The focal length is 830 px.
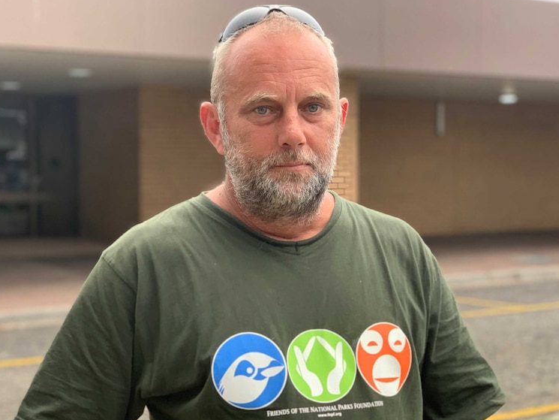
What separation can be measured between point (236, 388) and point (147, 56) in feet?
29.6

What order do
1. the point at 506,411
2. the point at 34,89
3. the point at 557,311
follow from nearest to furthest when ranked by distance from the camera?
1. the point at 506,411
2. the point at 557,311
3. the point at 34,89

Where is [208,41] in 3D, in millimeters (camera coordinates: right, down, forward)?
(-905, -2135, 10488)

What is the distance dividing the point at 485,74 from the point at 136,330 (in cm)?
1175

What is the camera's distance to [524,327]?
881cm

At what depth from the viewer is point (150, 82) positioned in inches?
541

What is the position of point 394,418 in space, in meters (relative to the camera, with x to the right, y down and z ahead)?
(0.24, 0.44, 1.73)

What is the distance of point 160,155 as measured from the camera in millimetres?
14250

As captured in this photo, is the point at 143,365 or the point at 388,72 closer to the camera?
the point at 143,365

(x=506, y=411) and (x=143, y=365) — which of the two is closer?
(x=143, y=365)

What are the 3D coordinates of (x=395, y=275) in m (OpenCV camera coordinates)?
(0.26, 0.14, 1.83)

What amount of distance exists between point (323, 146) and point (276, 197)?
5.8 inches

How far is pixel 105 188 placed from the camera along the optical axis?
52.5 ft

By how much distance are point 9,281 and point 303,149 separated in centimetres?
1078

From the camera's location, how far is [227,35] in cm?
178

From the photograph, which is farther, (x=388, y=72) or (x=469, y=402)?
(x=388, y=72)

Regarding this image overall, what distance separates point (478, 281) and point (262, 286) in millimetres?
11118

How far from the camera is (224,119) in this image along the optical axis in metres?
1.76

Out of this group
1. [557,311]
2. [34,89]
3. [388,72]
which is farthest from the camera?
[34,89]

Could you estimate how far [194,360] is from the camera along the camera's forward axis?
1.64 metres

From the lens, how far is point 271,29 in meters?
1.73

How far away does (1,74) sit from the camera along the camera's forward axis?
1300 centimetres

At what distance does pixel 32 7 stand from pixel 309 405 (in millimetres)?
8607
